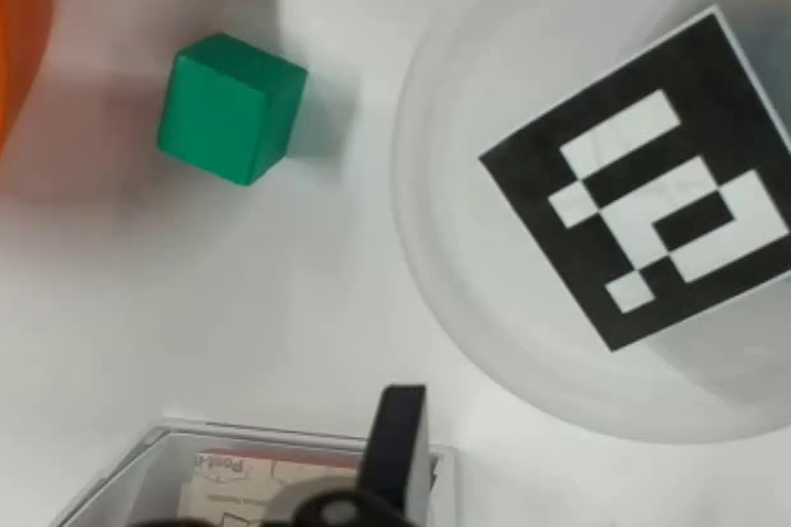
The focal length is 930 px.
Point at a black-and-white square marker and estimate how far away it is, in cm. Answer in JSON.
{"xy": [655, 178], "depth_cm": 20.2}
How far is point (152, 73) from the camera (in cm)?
29.2
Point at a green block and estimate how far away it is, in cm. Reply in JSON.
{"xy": [236, 89], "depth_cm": 25.7}
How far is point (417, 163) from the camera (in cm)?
21.3
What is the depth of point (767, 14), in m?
0.184
